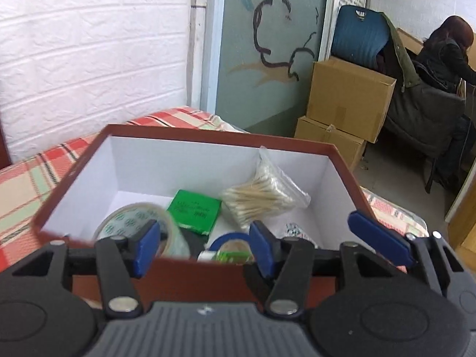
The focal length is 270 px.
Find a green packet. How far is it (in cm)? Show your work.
Location: (196, 210)
Edge pixels: (171, 201), (216, 220)
Apparent size = sqrt((216 - 171)^2 + (220 - 201)^2) = 49 px
Real size ≈ 5.9 cm
Depth = focal length * real size / apparent size = 270 * 5.9 / 49 = 32.5 cm
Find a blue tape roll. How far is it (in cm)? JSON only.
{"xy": [221, 240], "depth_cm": 27.6}
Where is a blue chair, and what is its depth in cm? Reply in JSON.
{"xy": [360, 33], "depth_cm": 109.4}
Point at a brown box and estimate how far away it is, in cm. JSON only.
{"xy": [218, 135], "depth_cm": 31.1}
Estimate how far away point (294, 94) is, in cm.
119.4
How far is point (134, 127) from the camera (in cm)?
31.2
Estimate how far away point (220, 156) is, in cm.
32.1
